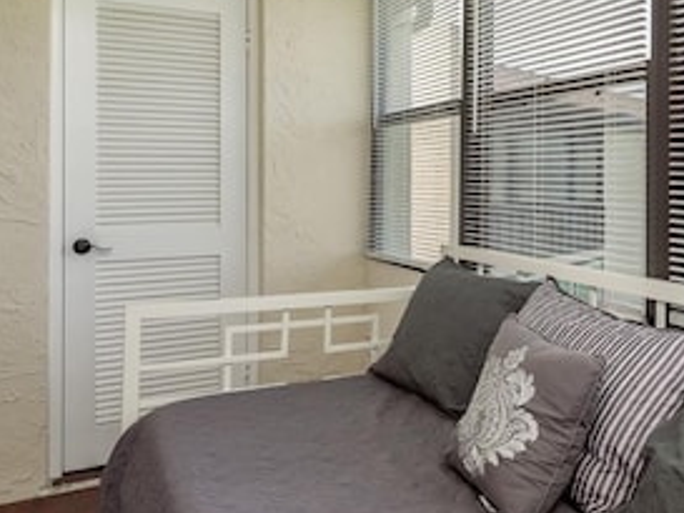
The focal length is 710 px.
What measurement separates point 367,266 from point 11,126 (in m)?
1.51

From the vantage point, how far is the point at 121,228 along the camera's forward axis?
128 inches

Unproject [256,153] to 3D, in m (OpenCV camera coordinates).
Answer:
(-0.36, -0.47, 3.35)

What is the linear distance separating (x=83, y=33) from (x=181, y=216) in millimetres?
844

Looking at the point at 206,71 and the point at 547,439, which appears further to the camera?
the point at 206,71

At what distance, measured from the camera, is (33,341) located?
3.07m

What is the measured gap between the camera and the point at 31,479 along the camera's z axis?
3117 mm

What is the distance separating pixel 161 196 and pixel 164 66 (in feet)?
1.84

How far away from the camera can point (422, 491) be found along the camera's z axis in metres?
1.50

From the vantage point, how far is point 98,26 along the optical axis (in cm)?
315

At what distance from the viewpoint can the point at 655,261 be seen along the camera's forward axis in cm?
168

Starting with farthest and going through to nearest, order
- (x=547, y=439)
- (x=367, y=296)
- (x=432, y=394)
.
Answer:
1. (x=367, y=296)
2. (x=432, y=394)
3. (x=547, y=439)

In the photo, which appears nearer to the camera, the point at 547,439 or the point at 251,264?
the point at 547,439

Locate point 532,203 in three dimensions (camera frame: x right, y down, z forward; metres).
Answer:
(0.61, -0.17, 2.21)

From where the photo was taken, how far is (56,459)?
322cm

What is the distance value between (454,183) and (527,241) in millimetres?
518

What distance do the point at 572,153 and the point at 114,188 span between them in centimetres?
200

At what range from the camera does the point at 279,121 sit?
3263 mm

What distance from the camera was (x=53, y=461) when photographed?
3210 millimetres

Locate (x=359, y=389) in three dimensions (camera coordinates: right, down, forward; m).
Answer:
(0.07, 0.38, 2.19)

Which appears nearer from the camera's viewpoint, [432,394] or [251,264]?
[432,394]

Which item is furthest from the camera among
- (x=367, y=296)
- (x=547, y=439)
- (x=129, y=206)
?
(x=129, y=206)

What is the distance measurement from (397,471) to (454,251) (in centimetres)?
108
